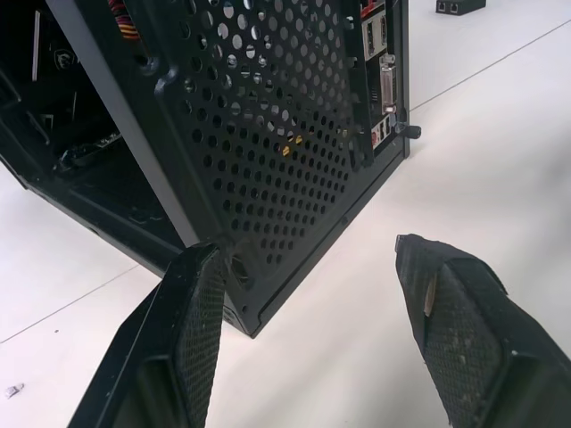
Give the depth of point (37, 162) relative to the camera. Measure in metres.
About 0.358 meters
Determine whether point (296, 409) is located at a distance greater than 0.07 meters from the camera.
Yes
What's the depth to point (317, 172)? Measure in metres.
About 0.184 meters
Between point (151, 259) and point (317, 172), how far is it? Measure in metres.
About 0.130 meters
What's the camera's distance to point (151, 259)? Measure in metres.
About 0.236 meters
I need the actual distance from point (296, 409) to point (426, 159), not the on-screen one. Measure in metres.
About 0.198 meters
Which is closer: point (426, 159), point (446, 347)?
Point (446, 347)
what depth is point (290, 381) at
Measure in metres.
About 0.156 meters
